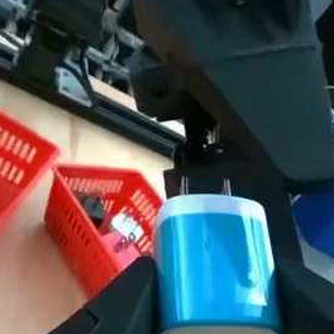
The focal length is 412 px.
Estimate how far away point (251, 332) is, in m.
0.09
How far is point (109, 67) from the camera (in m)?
2.13
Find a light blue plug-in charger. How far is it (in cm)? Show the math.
Pixel: (214, 277)
Opposite edges: (157, 273), (274, 273)
Apparent size = 274 - 157 = 117 px
True size ≈ 2.7 cm
Depth = focal length × true size / apparent size = 412 × 2.7 / 117 = 9.5 cm
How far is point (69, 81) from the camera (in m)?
0.58
